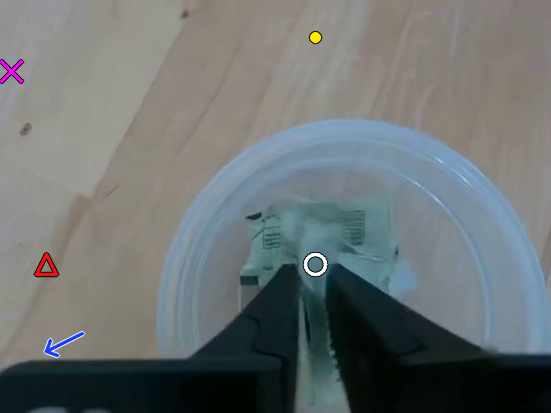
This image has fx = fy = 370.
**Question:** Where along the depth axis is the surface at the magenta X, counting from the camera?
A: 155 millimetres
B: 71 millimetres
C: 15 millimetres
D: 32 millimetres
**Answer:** A: 155 millimetres

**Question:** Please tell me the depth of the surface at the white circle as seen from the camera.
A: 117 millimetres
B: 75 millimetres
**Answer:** A: 117 millimetres

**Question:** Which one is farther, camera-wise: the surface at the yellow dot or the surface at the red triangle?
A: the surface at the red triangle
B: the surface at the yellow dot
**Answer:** B: the surface at the yellow dot

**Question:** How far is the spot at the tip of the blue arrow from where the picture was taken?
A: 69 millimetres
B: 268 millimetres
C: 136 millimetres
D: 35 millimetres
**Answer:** C: 136 millimetres

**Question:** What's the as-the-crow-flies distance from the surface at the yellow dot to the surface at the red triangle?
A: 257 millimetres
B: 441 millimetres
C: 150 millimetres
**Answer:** C: 150 millimetres

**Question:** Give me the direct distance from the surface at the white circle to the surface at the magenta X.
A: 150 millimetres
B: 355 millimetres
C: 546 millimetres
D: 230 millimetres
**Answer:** A: 150 millimetres

